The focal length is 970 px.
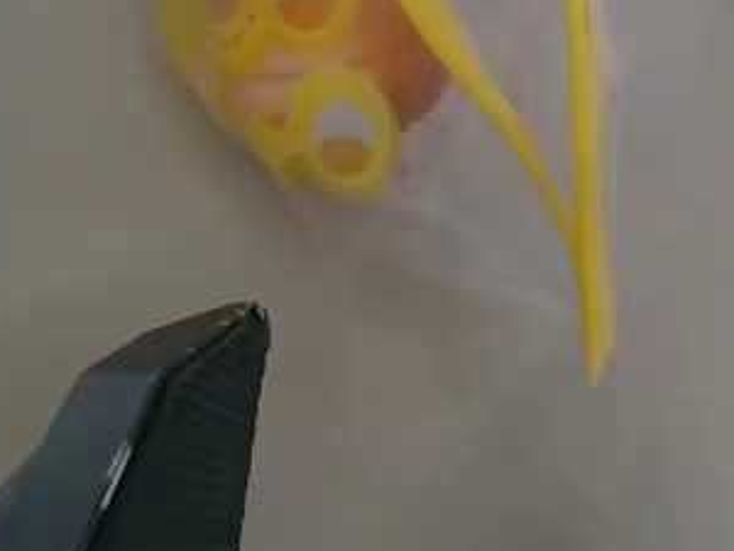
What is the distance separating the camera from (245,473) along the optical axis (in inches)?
3.81

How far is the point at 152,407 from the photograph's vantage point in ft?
0.24

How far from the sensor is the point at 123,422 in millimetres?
72

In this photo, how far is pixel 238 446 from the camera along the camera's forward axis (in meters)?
0.09

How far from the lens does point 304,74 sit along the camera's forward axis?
16.1cm

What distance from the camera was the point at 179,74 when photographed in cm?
19.5

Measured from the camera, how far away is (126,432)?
0.231ft

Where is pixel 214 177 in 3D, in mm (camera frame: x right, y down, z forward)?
(-28, -18, 185)

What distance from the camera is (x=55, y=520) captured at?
0.211ft

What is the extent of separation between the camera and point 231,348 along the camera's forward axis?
92 millimetres
